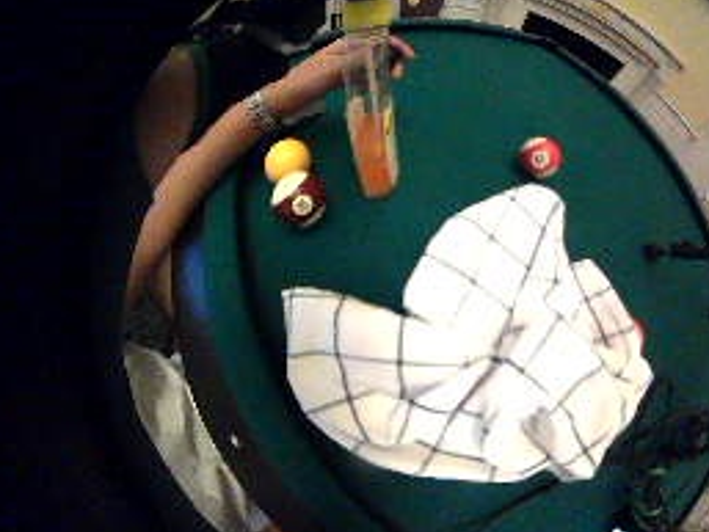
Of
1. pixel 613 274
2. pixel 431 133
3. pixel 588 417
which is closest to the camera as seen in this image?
pixel 588 417

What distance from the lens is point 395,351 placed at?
0.190 metres

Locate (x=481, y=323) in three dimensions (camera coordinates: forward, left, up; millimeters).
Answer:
(186, -117, -57)

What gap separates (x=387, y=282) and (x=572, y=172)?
357 mm

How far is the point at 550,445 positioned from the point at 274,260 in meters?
0.343

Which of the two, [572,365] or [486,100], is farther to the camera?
[486,100]

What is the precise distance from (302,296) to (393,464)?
0.597ft

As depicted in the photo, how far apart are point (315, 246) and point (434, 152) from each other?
204 millimetres

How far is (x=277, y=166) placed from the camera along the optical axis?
0.280 meters

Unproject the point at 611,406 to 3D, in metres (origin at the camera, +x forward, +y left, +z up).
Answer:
(0.070, -0.192, -0.126)

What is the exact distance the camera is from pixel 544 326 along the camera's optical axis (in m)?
0.128

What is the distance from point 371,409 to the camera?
17.8cm

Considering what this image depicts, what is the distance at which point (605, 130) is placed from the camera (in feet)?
0.758

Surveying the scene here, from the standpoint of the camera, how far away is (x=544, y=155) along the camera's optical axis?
0.195 m

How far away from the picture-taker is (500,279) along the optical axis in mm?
194

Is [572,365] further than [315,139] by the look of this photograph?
No

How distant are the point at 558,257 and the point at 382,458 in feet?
0.933

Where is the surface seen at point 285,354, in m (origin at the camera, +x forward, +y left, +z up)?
(0.232, 0.080, -0.090)

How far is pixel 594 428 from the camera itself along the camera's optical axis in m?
0.070

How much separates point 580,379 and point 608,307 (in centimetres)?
12.3

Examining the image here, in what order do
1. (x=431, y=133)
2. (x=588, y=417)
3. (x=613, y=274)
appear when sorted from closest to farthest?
(x=588, y=417)
(x=613, y=274)
(x=431, y=133)

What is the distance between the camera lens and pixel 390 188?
26.6 cm

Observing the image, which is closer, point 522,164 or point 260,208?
point 522,164
